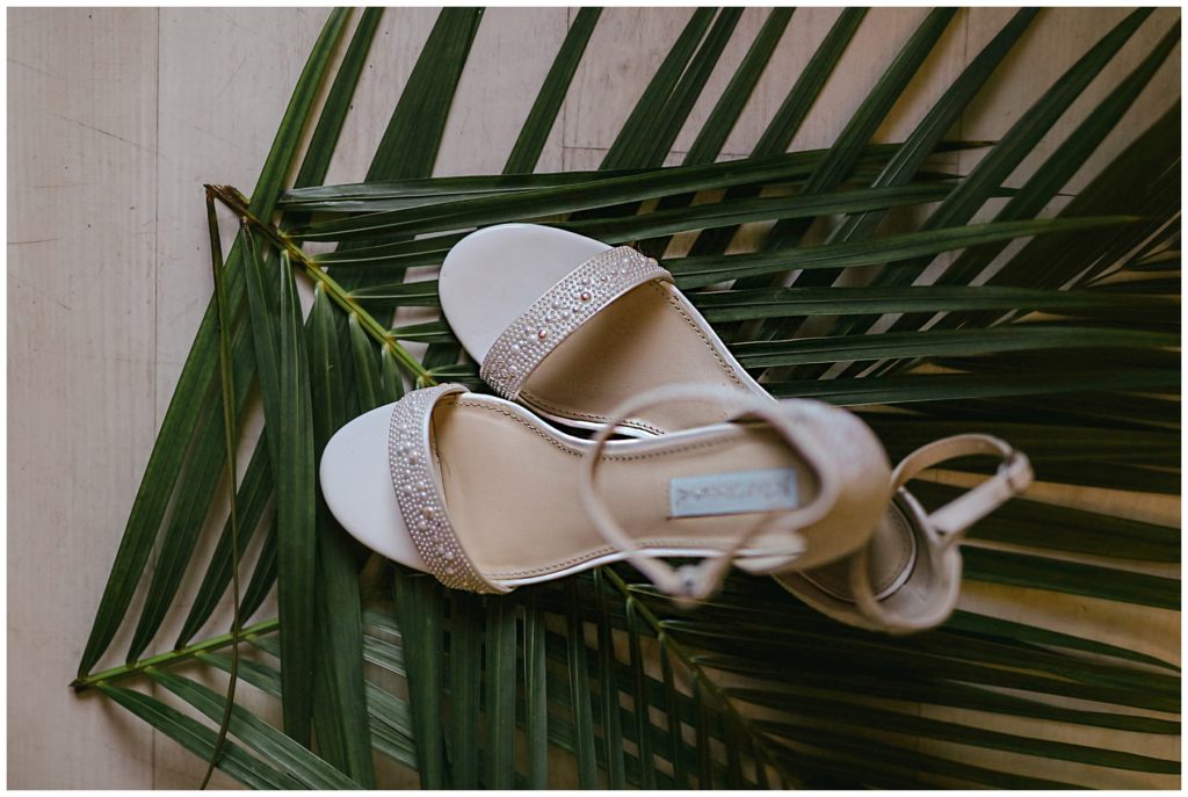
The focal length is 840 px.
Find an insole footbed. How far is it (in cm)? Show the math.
Pixel: (547, 501)
Edges: (443, 487), (818, 491)
Span in the image = sqrt((818 - 443)**2 + (491 - 487)**2) = 375 px
Physical span ~ 14.9 cm
Depth = focal length * physical span / span in the image = 840 * 14.9 / 375 = 33.4 cm
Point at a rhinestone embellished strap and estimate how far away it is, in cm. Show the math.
Pixel: (428, 491)
Edges: (401, 398), (454, 588)
Span in the image = sqrt((454 - 401)**2 + (588 - 398)**2) = 197 px
Physical span ~ 7.5 cm
Depth = focal length * physical span / span in the image = 840 * 7.5 / 197 = 32.0 cm
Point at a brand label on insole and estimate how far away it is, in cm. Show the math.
Pixel: (733, 493)
Edges: (669, 499), (795, 487)
Span in the image = sqrt((795 - 669)**2 + (499 - 487)**2) = 127 px
Physical span ~ 4.5 cm
Depth = focal length * physical span / span in the image = 840 * 4.5 / 127 = 29.8 cm
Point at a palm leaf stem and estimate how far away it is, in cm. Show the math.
Pixel: (323, 279)
Edges: (208, 186), (436, 383)
Span in the image = sqrt((436 - 208)**2 + (383 - 186)**2) = 301 px
Physical span ~ 12.5 cm
Depth = focal length * physical span / span in the image = 840 * 12.5 / 301 = 34.9 cm
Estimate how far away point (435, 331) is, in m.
0.34
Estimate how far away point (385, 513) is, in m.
0.34
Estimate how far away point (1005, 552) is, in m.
0.32
